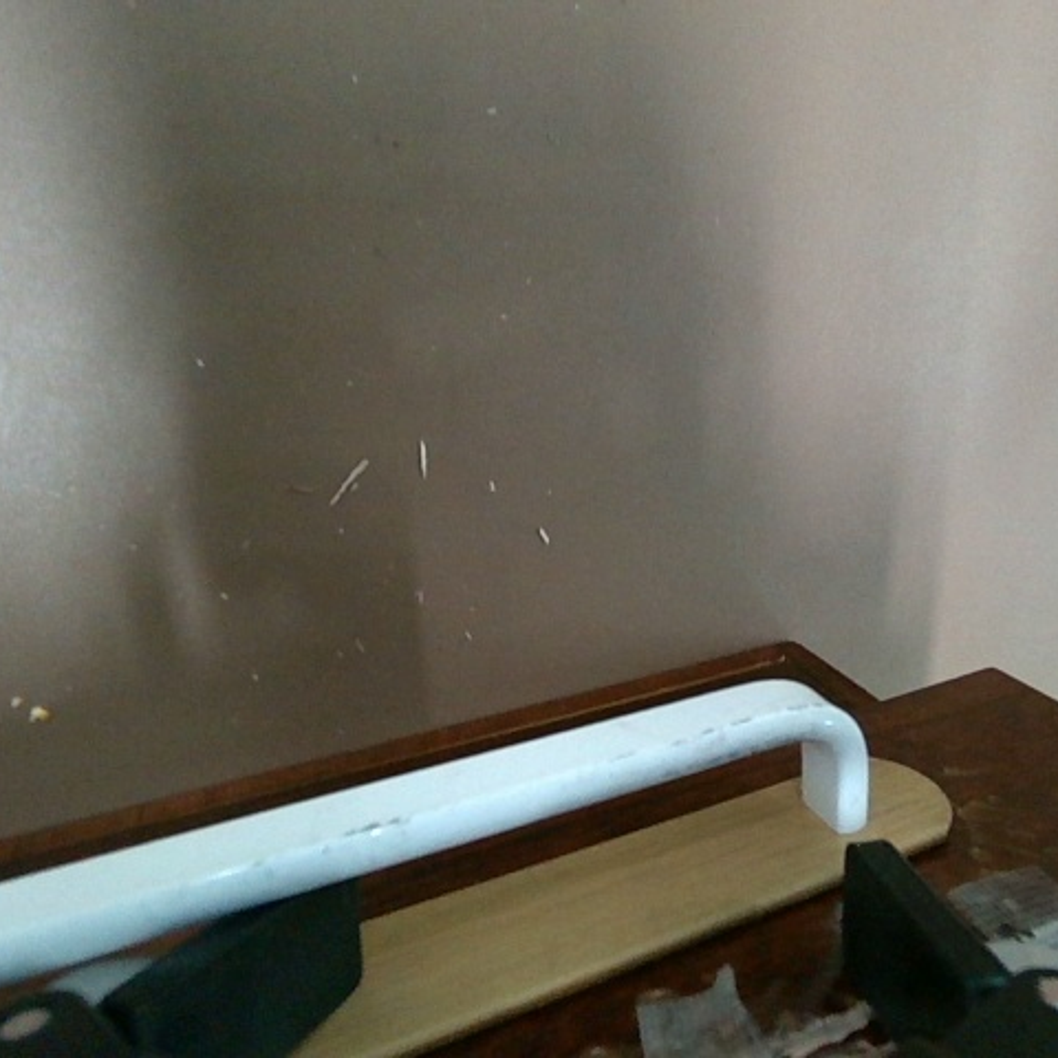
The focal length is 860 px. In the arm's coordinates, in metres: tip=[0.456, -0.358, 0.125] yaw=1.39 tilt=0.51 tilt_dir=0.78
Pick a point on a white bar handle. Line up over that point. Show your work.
White bar handle: at (492, 794)
Spot straight below the gripper: (599, 861)
Error right in the picture ≈ -0.023 m
Error up in the picture ≈ 0.037 m
Picture right, in the arm's axes = (cos(yaw), sin(yaw)) = (cos(1.39), sin(1.39)) = (0.180, 0.984)
Picture up, in the arm's axes = (-sin(yaw), cos(yaw)) = (-0.984, 0.180)
Move = error right · picture right + error up · picture up = -0.023 · (0.180, 0.984) + 0.037 · (-0.984, 0.180) = (-0.041, -0.016) m
New position = tip + move = (0.456, -0.358) + (-0.041, -0.016) = (0.415, -0.374) m
Distance to move = √((-0.041)² + (-0.016)²) = 0.044 m
Lined up before the move (within 0.02 m)? 0.044 ≥ 0.02, so no
